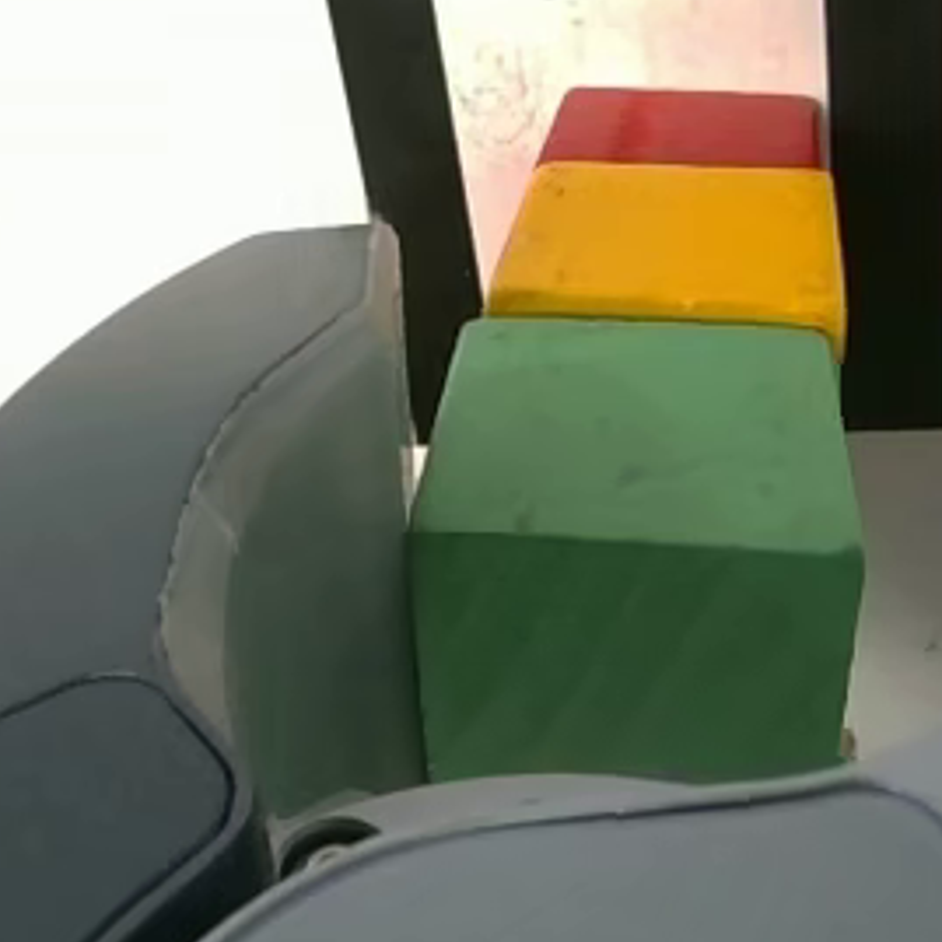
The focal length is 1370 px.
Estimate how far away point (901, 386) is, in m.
0.239
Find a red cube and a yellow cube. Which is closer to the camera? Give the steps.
Red cube: pixel (621, 127), depth: about 20.8 cm
Yellow cube: pixel (691, 243), depth: about 16.3 cm
Depths: 16.3 < 20.8
Closer: yellow cube
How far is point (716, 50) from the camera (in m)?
0.218
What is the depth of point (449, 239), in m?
0.246
